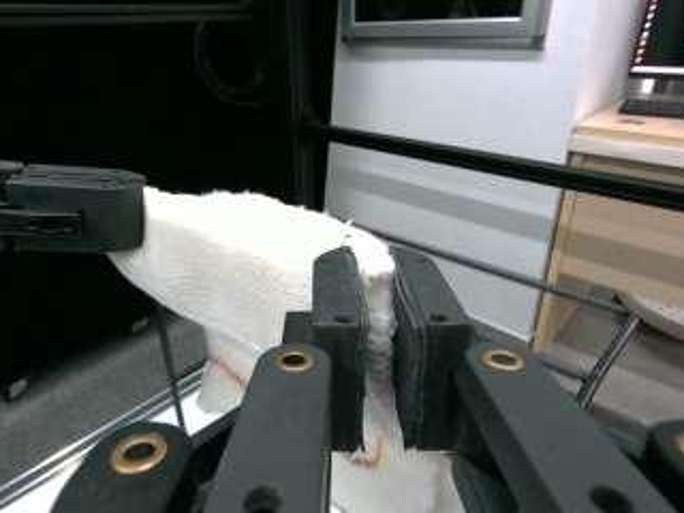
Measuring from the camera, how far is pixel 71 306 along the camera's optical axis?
1.378 metres

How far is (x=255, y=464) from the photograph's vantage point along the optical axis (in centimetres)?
5.0

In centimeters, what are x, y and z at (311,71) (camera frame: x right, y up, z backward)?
(-8.9, 52.6, -131.7)

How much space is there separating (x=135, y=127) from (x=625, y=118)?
4.190ft

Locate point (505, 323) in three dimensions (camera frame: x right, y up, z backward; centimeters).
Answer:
(51.8, -21.4, -148.9)

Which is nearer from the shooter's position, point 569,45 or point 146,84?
point 569,45

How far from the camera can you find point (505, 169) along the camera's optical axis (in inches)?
38.83

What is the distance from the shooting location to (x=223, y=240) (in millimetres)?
145

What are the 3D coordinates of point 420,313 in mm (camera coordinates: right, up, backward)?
(14, -10, -82)

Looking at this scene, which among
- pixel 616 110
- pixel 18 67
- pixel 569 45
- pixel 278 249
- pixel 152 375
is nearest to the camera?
pixel 278 249

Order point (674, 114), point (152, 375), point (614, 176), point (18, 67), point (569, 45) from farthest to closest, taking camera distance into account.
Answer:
1. point (152, 375)
2. point (674, 114)
3. point (569, 45)
4. point (18, 67)
5. point (614, 176)

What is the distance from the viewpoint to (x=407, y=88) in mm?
1411

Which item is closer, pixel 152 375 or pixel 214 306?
pixel 214 306

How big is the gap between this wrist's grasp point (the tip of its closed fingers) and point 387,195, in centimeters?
152.5

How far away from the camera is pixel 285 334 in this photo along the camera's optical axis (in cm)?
8.6

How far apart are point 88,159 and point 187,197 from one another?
1.192 metres

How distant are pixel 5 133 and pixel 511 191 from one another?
4.191ft

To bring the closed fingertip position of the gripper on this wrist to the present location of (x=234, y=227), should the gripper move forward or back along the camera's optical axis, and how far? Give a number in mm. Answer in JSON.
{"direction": "forward", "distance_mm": 34}

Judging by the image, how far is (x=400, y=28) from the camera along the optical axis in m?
1.330

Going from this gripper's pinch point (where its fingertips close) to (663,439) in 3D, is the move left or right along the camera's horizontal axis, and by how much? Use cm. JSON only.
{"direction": "right", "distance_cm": 3.2}

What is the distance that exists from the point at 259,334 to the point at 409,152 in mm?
1047

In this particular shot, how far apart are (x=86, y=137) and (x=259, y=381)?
1294 mm

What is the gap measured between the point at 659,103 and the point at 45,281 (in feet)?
5.707

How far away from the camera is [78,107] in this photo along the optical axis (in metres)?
1.102

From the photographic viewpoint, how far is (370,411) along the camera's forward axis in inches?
3.85

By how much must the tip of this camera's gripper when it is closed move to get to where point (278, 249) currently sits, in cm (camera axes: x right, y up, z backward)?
(-2.4, 1.1, -2.0)

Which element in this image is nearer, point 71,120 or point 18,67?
point 18,67
